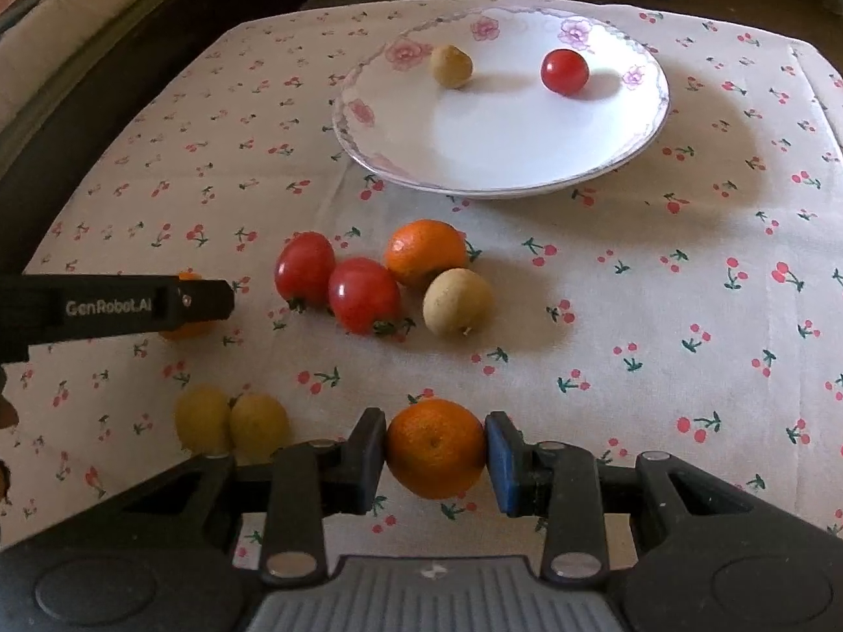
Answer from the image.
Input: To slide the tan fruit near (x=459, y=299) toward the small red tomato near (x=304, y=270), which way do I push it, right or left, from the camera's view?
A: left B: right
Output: A
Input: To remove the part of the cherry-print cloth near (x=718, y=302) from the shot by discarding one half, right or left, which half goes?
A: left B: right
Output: B
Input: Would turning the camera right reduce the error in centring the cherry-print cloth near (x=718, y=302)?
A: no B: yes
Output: B
